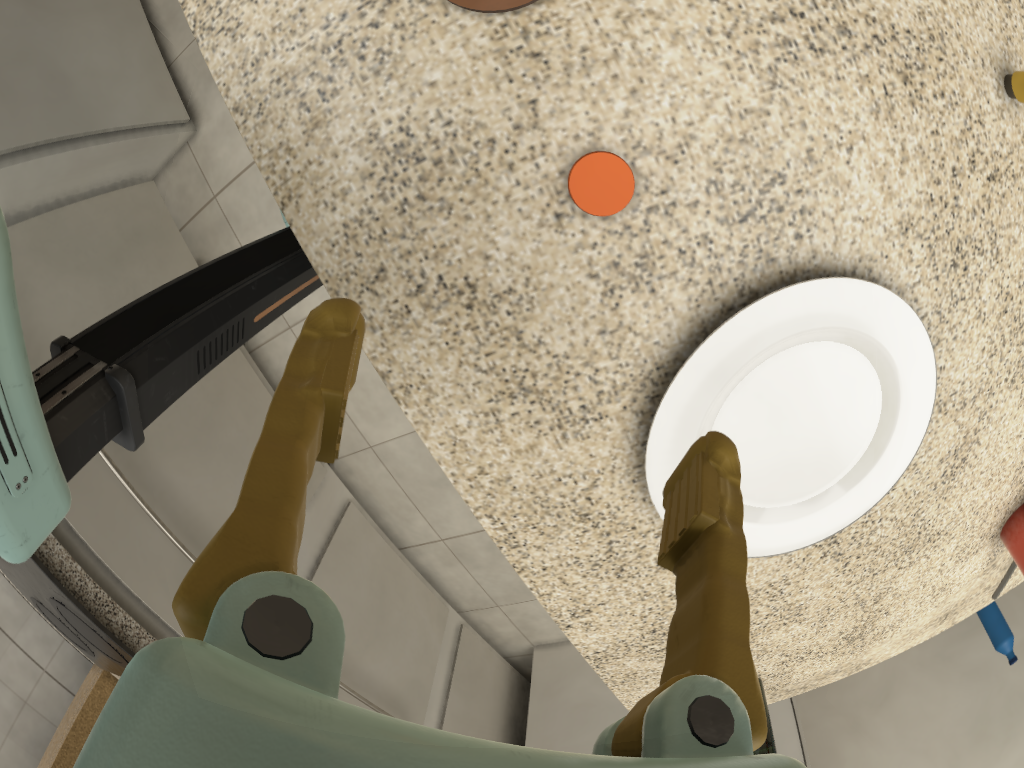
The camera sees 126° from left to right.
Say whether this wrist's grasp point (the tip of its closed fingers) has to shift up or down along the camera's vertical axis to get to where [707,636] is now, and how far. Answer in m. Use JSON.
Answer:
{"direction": "down", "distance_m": 0.041}

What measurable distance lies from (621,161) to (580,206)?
3.8 cm

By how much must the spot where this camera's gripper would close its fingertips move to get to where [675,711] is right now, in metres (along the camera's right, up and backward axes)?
(0.020, -0.042, 0.081)

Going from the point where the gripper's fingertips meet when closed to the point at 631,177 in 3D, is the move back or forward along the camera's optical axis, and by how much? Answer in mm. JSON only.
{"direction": "forward", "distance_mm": 121}

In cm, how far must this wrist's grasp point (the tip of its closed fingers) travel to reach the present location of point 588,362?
20.2

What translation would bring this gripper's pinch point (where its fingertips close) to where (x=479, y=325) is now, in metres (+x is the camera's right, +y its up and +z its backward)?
(-0.027, 0.048, -0.188)

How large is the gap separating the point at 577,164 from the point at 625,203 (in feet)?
0.12

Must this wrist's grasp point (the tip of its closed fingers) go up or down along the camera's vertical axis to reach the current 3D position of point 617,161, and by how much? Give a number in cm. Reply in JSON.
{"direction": "up", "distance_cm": 14.0}

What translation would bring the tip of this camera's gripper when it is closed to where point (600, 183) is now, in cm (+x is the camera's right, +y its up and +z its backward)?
(4.9, 12.8, -12.5)

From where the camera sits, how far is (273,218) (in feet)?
3.50

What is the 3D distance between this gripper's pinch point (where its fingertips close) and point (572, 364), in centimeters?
20.1

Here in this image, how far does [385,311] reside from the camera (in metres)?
0.33

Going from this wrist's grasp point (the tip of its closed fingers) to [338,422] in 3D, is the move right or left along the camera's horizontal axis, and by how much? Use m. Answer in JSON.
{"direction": "left", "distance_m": 0.043}

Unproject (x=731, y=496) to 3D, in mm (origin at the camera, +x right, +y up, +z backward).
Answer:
(59, -30, -113)

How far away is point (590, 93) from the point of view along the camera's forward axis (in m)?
0.24

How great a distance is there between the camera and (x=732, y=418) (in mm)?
335

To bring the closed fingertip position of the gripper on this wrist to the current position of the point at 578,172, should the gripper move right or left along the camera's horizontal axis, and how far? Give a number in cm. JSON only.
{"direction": "right", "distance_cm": 3.6}

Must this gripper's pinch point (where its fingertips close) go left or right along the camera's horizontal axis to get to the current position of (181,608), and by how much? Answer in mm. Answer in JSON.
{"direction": "left", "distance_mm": 49}

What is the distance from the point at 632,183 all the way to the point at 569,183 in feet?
0.13

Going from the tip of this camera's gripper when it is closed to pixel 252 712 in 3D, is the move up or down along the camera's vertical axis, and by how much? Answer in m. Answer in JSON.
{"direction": "down", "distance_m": 0.023}
